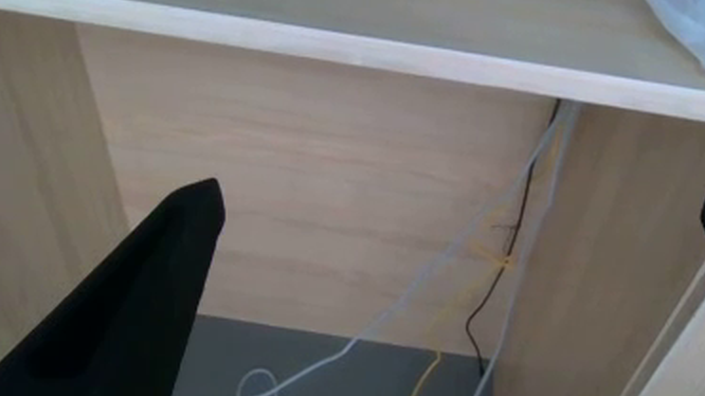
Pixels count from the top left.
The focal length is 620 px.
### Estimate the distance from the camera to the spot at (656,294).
about 0.535 meters

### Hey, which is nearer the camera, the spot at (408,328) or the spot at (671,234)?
the spot at (671,234)

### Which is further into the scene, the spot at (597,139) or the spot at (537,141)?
the spot at (537,141)

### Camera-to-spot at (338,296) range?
about 1.283 meters

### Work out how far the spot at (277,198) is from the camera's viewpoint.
about 1.140 meters

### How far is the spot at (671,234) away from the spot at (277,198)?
about 0.747 meters

